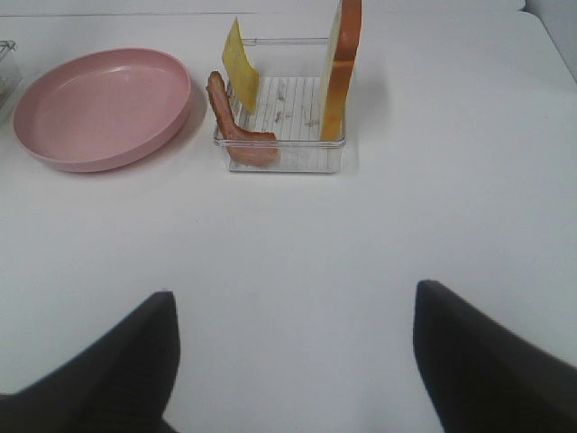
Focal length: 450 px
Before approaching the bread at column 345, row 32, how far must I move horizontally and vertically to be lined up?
right 5.4 cm, up 7.3 cm
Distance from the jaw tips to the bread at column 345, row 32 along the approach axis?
approximately 34.1 cm
